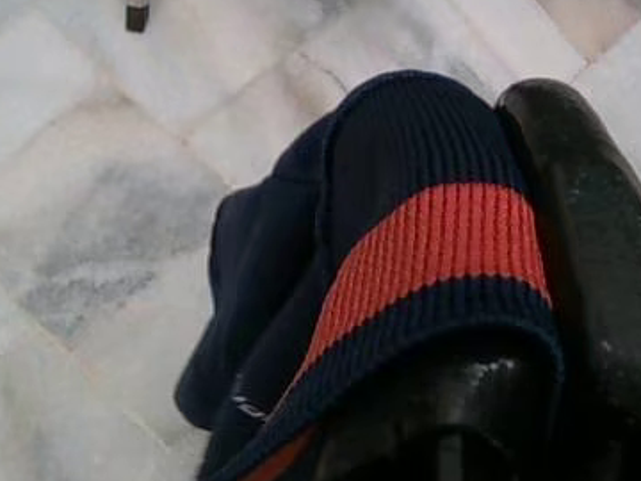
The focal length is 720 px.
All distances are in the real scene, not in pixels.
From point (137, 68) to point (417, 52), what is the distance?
0.358 metres

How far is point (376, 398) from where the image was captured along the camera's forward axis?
0.277 ft

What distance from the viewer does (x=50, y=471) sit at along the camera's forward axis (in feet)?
2.429

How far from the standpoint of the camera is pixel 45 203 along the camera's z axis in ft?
2.727

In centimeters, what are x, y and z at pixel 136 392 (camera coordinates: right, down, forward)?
(-18.3, 15.2, 76.9)

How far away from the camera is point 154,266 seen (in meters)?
0.816

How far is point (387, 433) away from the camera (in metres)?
0.082

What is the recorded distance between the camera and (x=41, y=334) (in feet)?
2.569

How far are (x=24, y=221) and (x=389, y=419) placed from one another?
810 millimetres

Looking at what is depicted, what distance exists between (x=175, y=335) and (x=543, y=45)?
62.0cm

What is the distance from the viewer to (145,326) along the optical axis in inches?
31.21

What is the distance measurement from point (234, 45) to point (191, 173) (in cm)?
18.7

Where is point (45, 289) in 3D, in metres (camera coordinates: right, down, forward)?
(-0.285, 0.049, 0.799)

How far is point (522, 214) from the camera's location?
0.070 metres

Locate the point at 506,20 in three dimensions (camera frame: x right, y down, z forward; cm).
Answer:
(26.5, -31.3, 97.4)

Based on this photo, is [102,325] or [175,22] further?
[175,22]

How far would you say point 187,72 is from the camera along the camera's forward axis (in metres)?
0.902

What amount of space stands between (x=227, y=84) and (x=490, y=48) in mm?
360

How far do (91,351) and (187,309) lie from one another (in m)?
0.103
